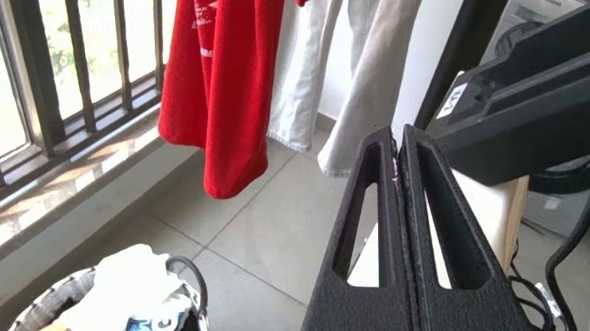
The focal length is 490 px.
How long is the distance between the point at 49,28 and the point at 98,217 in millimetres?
522

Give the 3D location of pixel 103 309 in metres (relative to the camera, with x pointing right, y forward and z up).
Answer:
(-0.370, 1.006, -0.281)

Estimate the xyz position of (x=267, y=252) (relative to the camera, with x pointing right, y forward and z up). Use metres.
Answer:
(-0.082, 1.505, -0.262)

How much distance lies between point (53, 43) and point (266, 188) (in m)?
0.762

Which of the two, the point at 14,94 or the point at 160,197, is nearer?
the point at 14,94

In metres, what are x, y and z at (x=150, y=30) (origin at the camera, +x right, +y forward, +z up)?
(-0.386, 1.376, 0.366)

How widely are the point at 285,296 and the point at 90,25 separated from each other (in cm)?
85.5

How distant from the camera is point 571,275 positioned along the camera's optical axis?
61.19 inches

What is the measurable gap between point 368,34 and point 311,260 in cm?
74.8

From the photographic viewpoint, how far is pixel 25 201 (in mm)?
1240

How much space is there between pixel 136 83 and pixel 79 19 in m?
0.298

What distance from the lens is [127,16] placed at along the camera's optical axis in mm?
1277

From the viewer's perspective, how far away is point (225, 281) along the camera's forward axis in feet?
4.694

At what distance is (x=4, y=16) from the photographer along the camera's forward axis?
104.7 centimetres

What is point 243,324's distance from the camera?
4.419 ft

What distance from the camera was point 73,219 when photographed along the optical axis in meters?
1.340

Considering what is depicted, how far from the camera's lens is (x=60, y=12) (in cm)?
113.4

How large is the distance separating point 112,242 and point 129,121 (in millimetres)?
358

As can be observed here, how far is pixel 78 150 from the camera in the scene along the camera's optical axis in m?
1.335
